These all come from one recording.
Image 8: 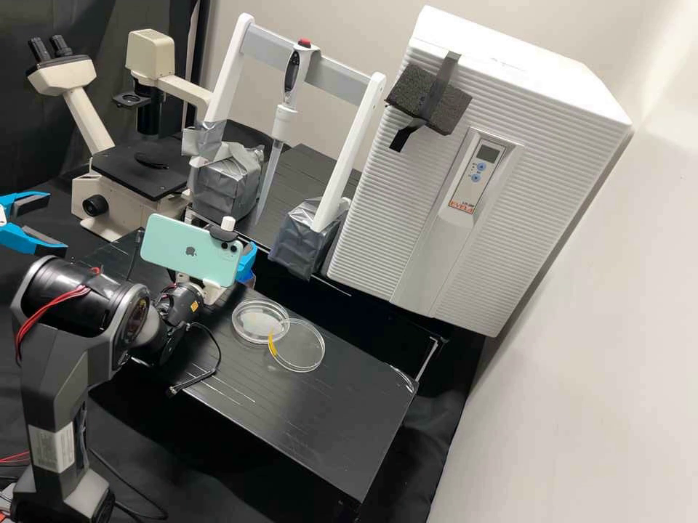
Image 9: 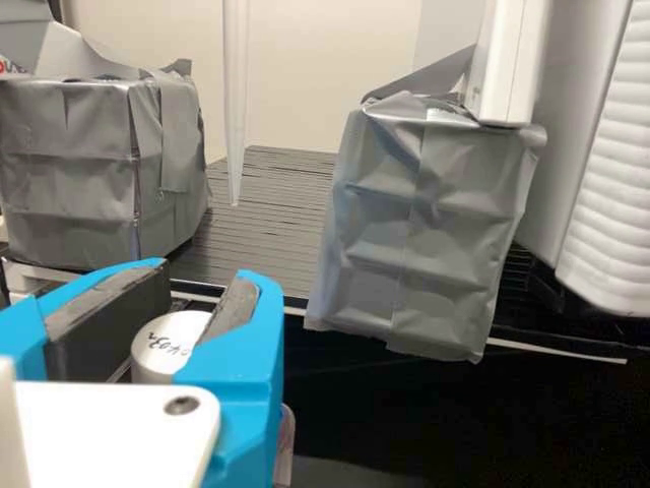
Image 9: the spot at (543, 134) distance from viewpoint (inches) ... 7.4
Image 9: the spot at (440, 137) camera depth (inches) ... 7.6
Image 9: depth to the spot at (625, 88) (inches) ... 7.1
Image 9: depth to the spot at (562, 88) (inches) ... 8.8
